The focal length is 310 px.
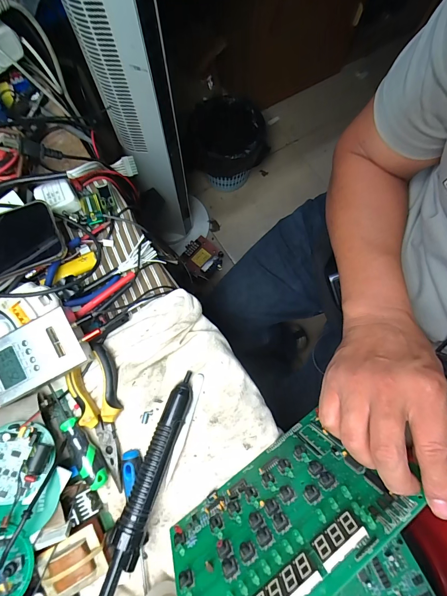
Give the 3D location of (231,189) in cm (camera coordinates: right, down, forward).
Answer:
(3.2, -42.1, 119.4)

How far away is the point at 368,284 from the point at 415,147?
0.435 feet

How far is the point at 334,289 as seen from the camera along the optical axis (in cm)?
42.1

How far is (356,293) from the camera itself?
29.8cm

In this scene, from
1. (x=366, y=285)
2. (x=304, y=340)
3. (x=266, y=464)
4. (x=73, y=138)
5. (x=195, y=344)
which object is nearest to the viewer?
(x=366, y=285)

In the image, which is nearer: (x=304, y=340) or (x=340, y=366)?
(x=340, y=366)

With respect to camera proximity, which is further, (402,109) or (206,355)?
(206,355)

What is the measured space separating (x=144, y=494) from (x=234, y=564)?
10.7 cm

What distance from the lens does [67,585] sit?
0.949ft

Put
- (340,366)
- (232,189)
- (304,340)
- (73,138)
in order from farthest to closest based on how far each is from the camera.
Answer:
(232,189) > (304,340) > (73,138) > (340,366)

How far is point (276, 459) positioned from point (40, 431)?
0.253 metres

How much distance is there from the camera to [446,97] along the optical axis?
23.7 centimetres

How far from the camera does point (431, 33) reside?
239mm

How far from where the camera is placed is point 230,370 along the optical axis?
38.5 cm

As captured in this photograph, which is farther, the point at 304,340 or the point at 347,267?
the point at 304,340

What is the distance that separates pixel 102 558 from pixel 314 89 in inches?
64.85

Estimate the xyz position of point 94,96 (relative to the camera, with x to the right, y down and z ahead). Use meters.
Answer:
(-0.336, -0.526, 0.800)

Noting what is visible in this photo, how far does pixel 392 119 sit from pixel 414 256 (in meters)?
0.148

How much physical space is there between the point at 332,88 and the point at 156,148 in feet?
3.448

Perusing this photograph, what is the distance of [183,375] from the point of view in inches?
14.65

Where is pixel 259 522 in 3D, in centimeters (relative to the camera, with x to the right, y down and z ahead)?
(3.2, 20.2, 27.5)

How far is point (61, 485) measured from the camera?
30.9cm

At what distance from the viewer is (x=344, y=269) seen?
32.3 cm
